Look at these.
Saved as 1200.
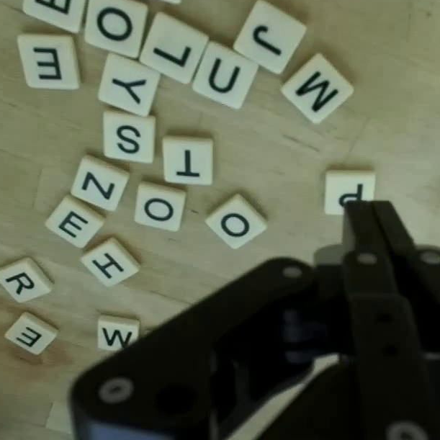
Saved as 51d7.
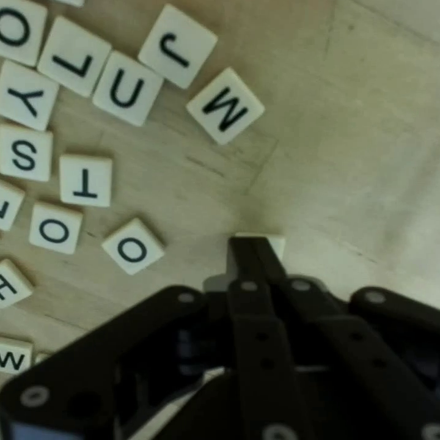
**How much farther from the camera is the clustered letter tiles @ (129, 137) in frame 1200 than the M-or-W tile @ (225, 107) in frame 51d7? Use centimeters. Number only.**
5

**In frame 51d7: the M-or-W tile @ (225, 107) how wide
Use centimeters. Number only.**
2

